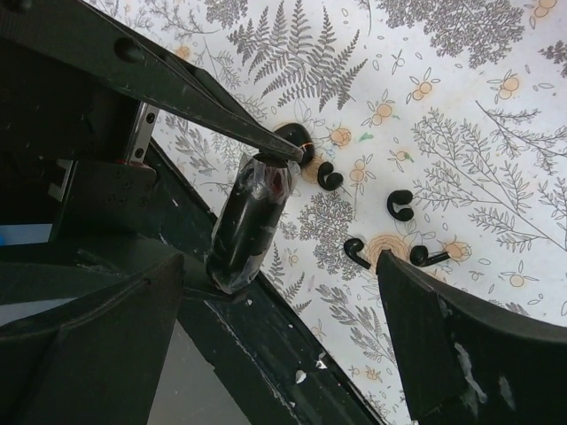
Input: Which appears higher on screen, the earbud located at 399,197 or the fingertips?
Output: The earbud located at 399,197
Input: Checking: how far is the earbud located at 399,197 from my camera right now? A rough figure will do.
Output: About 0.29 m
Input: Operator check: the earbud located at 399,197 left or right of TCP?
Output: Right
